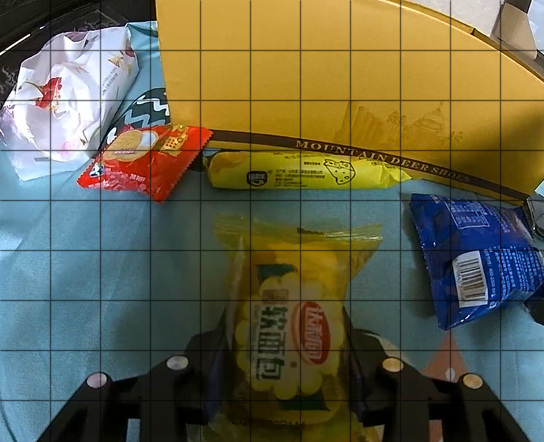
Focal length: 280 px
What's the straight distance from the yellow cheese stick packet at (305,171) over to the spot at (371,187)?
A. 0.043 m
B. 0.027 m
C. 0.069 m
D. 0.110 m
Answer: A.
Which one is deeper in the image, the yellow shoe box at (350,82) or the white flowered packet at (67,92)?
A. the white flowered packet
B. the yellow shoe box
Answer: A.
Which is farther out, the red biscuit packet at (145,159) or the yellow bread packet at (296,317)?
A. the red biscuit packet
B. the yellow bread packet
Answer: A.
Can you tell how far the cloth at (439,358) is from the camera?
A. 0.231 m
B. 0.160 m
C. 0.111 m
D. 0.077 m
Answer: C.
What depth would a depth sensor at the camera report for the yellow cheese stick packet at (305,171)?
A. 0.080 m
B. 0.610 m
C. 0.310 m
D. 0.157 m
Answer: D.
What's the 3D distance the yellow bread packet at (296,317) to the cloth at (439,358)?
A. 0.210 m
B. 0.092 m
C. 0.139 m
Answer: B.
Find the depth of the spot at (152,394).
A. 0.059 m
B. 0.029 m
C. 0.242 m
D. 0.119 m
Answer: A.
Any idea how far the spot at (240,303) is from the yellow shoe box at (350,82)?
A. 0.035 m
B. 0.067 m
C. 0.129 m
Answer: C.
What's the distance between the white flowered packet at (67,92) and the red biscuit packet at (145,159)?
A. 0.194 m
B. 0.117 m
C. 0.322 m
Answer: B.
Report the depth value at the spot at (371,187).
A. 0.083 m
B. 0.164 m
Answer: B.
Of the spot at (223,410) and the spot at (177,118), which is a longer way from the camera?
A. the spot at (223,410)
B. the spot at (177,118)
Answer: B.
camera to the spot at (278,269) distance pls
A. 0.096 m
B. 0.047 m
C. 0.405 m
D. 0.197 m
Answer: A.
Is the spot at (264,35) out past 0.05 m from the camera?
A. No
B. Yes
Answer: B.
